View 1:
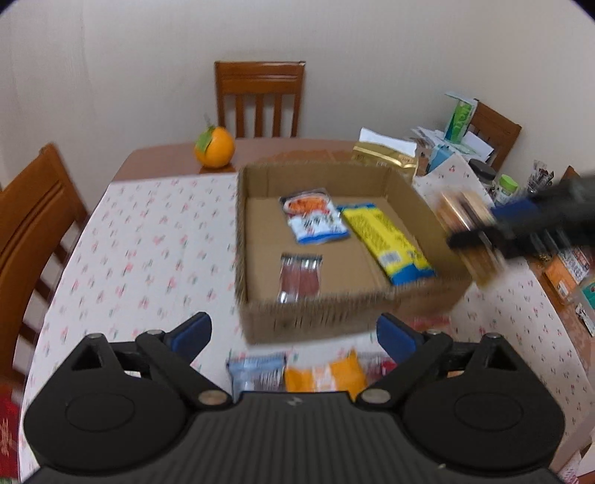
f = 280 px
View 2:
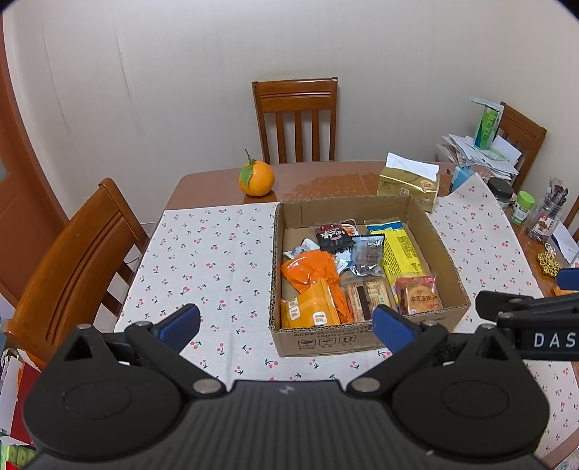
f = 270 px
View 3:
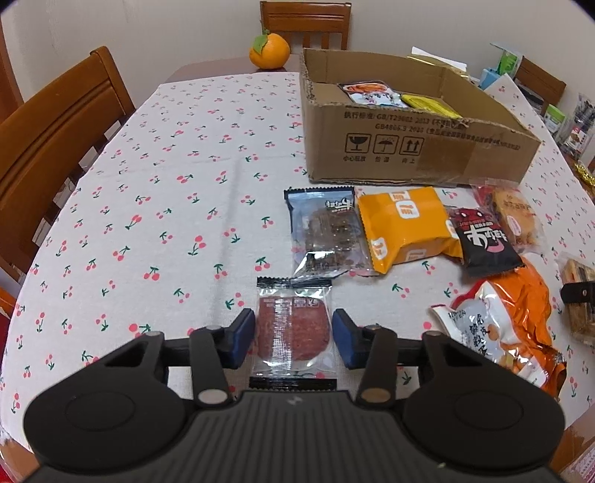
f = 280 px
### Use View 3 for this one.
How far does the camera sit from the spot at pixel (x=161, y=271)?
185mm

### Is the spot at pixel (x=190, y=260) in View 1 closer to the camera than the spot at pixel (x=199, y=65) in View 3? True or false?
True

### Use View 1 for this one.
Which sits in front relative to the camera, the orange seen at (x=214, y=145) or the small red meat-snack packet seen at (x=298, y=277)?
The small red meat-snack packet

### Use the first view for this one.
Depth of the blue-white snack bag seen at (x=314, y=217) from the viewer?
382mm

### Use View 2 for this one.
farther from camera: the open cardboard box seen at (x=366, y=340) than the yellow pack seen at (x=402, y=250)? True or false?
False

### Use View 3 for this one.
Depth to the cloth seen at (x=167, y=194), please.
235mm

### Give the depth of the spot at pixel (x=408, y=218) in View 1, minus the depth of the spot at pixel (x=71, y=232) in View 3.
188mm

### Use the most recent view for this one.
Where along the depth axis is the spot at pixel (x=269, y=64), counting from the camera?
444mm

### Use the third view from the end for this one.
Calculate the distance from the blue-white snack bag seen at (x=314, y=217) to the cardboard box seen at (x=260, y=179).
102mm

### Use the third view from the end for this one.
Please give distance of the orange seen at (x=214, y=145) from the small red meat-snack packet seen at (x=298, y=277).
310mm

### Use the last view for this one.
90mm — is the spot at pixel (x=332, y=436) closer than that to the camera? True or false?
True

